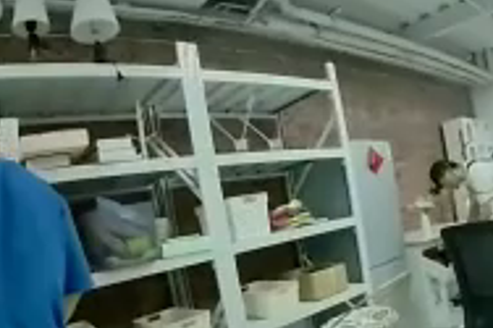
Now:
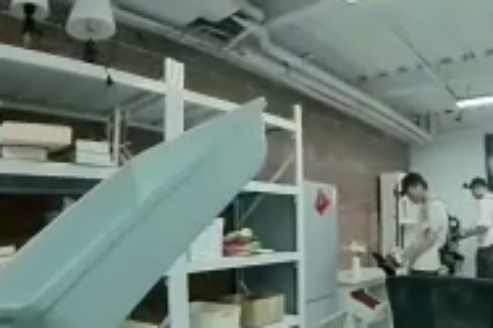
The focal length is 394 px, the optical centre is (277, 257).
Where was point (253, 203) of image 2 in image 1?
[303, 172]
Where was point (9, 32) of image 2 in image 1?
[15, 52]
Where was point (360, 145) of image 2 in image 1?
[415, 95]
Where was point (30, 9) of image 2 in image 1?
[31, 26]
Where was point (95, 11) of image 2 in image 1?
[95, 13]
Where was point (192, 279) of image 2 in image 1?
[240, 259]
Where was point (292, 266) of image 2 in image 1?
[350, 232]
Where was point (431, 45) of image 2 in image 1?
out of view
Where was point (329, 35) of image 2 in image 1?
out of view
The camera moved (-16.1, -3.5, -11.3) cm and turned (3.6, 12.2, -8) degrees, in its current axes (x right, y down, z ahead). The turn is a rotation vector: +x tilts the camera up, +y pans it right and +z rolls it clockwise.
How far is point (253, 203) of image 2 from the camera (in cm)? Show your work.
Match in image 1: (303, 172)
Lens distortion: small
With the camera's turn undone = (303, 172) rotated by (-3.6, -12.2, 8) degrees = (229, 196)
Parallax in x = 229 − 253 = -24 px
Pixels from centre = 229 − 277 = -48 px
Depth = (focal length × move right − pixels from centre × move ahead) / parallax = (394 × (-16.1) − (-48) × (-11.3)) / (-24) = (-6343.4 − 542.4) / (-24) = -6885.8 / (-24) = 286.9 cm
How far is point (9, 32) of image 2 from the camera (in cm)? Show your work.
Match in image 1: (15, 52)
Lens distortion: too large to triangulate
Depth by eye ≈ 175.0 cm
